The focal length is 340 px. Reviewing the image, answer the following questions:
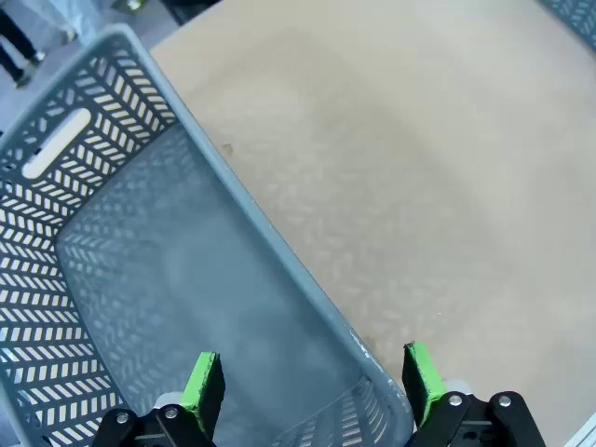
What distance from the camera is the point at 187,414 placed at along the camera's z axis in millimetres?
83

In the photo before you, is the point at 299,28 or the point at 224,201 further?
the point at 299,28

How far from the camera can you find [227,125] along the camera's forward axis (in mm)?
296

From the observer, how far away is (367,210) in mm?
258

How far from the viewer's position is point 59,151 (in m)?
0.238

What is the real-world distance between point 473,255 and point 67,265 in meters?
0.377

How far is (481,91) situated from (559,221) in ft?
0.441

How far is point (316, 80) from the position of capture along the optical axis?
29.0 cm

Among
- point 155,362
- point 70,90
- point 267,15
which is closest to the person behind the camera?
point 70,90

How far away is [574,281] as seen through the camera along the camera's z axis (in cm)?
21.3

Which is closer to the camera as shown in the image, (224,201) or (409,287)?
(409,287)

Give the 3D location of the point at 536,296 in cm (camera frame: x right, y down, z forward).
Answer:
(19.2, 5.8, 21.8)

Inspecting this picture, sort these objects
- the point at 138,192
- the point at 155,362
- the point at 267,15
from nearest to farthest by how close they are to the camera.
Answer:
the point at 155,362 → the point at 138,192 → the point at 267,15

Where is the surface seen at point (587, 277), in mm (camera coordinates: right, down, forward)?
(250, 46, 210)

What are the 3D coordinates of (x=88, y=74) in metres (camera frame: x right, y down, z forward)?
(-0.156, -0.111, 0.202)

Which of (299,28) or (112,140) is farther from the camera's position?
(299,28)

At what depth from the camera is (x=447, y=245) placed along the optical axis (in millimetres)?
241

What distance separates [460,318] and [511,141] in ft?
0.519

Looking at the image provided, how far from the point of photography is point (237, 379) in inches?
9.53

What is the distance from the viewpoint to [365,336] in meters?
0.237

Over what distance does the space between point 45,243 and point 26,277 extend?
58 millimetres

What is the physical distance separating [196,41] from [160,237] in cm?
22.3

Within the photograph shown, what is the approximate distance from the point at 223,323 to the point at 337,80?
0.231 meters
